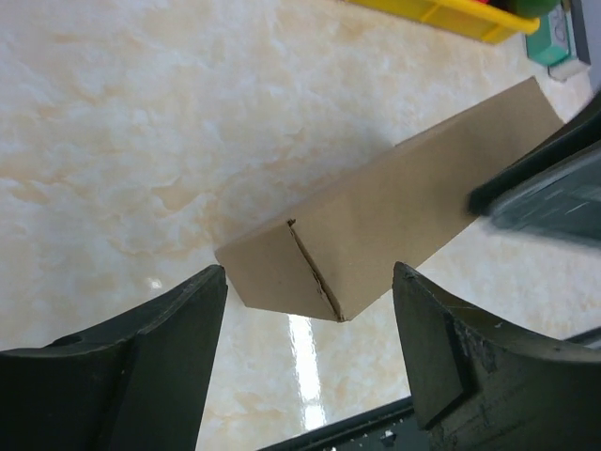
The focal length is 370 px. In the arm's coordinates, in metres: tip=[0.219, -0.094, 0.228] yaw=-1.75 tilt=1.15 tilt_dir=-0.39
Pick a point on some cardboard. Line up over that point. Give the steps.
Cardboard: at (320, 262)
Going straight down, the gripper lands at: (212, 296)
Offset right in the image ≈ 0.023 m
Offset up in the image ≈ 0.009 m
Image right, in the arm's axes = (cos(yaw), sin(yaw)) = (cos(-1.75), sin(-1.75)) = (-0.178, -0.984)
Image up, in the arm's axes = (-sin(yaw), cos(yaw)) = (0.984, -0.178)
Move = offset right × image right + offset up × image up = 0.023 × (-0.178, -0.984) + 0.009 × (0.984, -0.178) = (0.005, -0.024) m
Target = tip + move = (0.219, -0.094) + (0.005, -0.024) = (0.224, -0.118) m
Distance to move = √(0.005² + (-0.024)²) = 0.025 m
Lined up before the move (within 0.02 m)? 0.025 ≥ 0.02, so no
